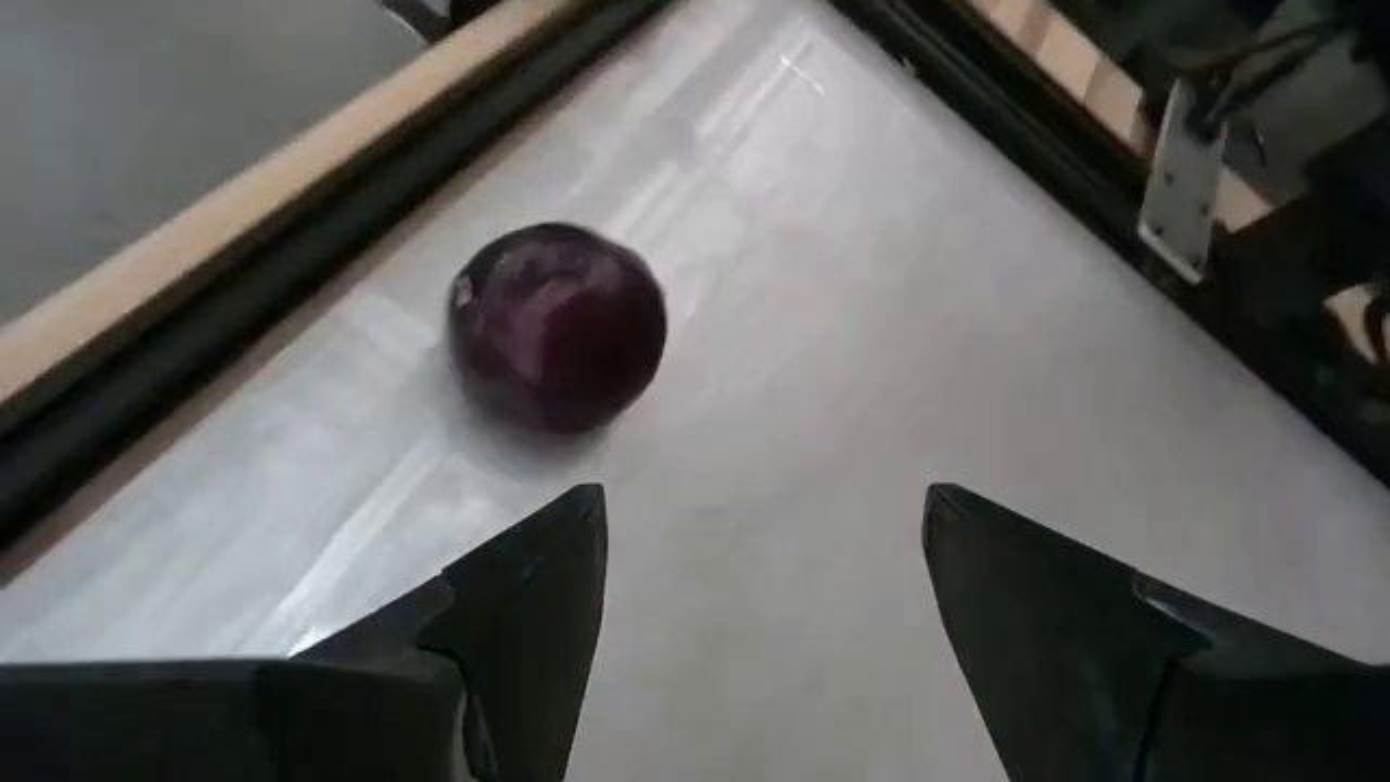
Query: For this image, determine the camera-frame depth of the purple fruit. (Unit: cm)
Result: 20.4 centimeters.
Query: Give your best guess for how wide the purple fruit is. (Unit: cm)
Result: 6.7 centimeters.
